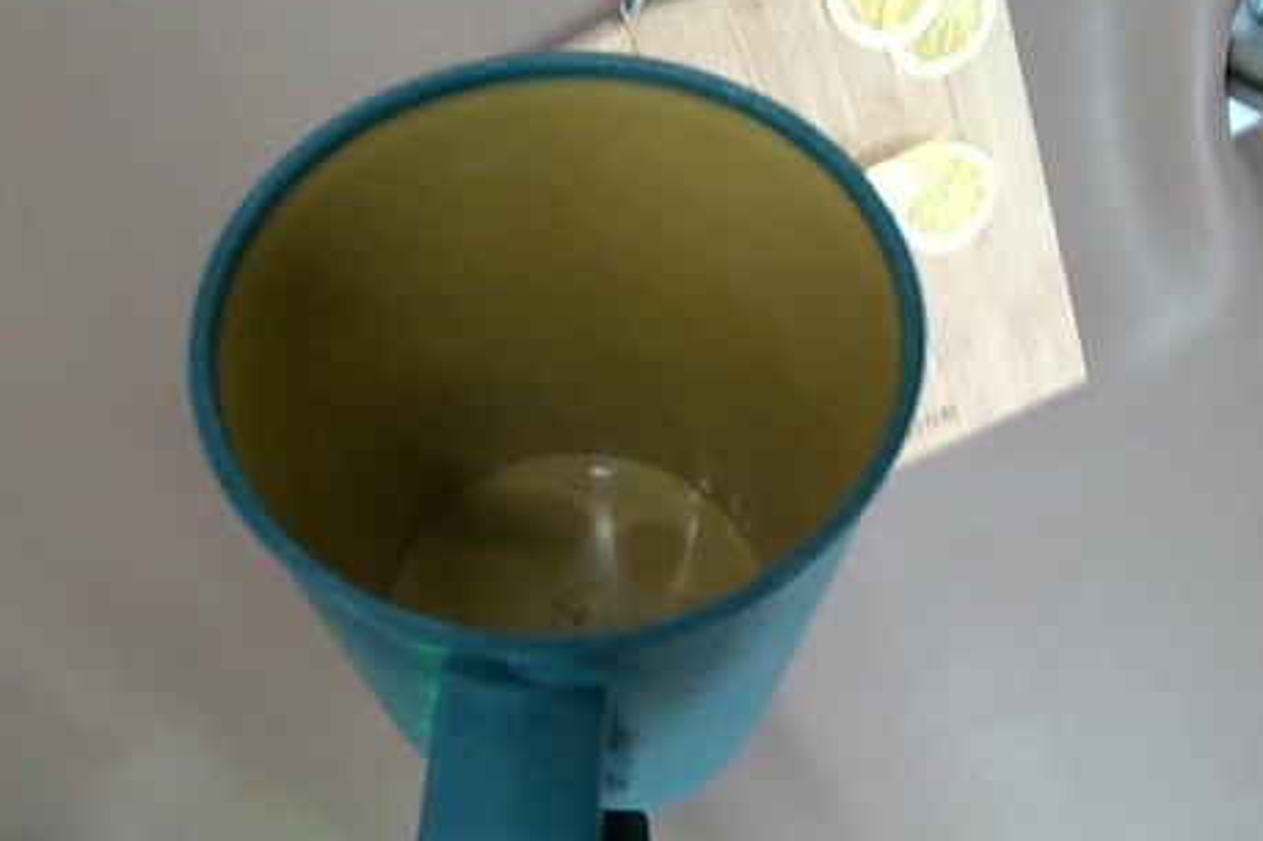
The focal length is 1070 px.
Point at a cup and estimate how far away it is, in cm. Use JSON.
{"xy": [555, 335], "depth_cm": 17.6}
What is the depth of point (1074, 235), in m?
0.615
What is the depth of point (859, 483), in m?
0.114
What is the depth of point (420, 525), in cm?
20.2
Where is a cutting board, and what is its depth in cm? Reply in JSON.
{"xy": [1002, 340], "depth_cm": 64.5}
